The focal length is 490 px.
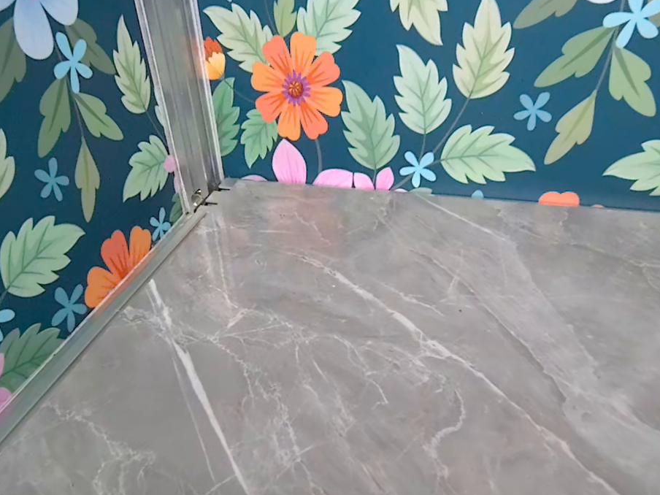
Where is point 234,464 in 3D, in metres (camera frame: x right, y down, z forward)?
(-0.046, 0.096, 0.220)

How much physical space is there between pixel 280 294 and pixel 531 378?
0.161 m

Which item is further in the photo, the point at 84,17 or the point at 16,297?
the point at 84,17

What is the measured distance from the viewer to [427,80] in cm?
43.5

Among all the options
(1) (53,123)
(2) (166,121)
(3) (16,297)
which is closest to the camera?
(3) (16,297)

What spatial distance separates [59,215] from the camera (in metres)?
0.367

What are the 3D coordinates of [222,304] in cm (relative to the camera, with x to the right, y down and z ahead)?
(-7.3, 3.7, 32.1)

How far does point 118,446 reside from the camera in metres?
0.232

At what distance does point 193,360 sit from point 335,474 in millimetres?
111

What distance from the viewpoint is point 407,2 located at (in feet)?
1.357

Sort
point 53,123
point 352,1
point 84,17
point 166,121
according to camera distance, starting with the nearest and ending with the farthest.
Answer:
point 53,123
point 84,17
point 352,1
point 166,121

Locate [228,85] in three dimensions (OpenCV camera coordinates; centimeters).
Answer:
(-10.0, -14.3, 48.6)

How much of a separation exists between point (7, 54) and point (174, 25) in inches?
6.45

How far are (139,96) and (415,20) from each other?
9.71 inches

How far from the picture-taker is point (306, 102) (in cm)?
47.2

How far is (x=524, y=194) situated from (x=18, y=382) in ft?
1.432

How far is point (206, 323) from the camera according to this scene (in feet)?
1.006

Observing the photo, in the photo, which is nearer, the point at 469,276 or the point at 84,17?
the point at 469,276

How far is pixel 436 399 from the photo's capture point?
0.248m

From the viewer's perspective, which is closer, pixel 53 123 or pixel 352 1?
pixel 53 123

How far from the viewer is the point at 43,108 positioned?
351mm

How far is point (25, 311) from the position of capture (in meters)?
0.340

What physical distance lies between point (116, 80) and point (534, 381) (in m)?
0.387
